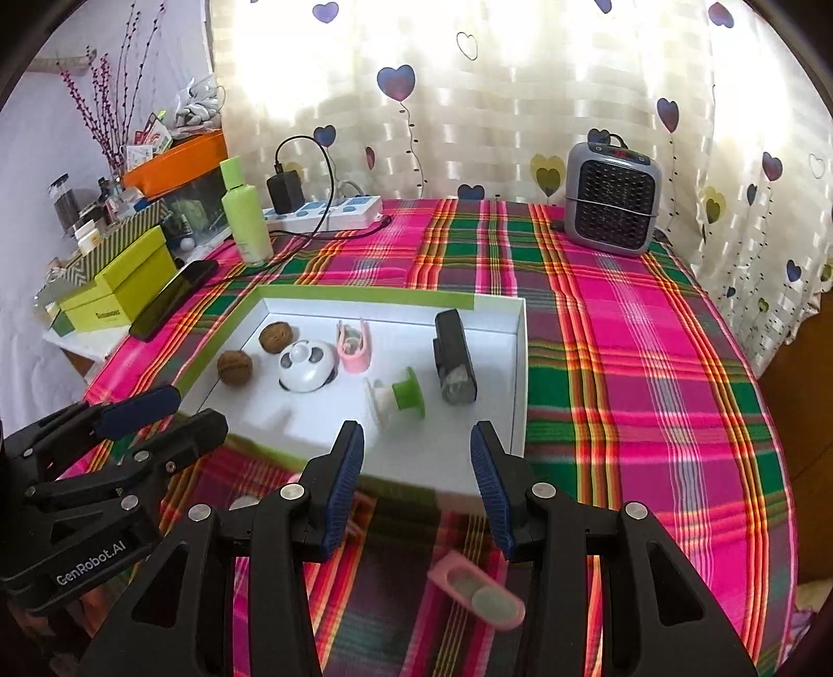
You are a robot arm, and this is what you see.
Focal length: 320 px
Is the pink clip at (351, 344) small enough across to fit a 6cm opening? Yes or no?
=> yes
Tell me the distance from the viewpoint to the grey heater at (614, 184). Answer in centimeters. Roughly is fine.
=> roughly 27cm
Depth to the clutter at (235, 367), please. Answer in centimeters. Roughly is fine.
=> roughly 22cm
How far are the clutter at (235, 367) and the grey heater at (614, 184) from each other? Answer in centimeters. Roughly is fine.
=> roughly 41cm
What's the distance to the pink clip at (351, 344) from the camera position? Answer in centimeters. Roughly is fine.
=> roughly 23cm
